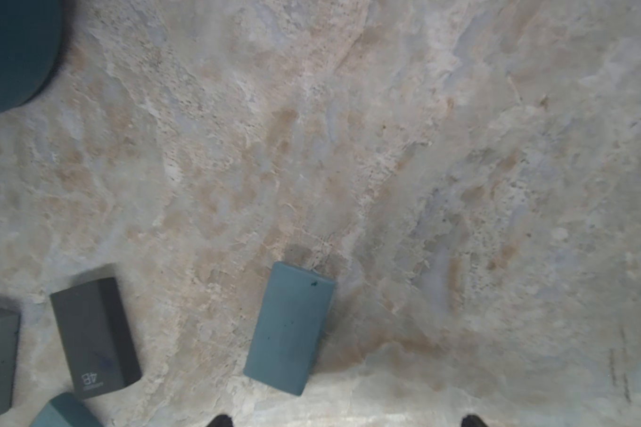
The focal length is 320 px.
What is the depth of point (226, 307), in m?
0.136
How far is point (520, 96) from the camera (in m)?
0.119
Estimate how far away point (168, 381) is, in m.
0.140
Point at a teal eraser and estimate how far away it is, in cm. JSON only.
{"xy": [289, 326], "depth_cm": 12.3}
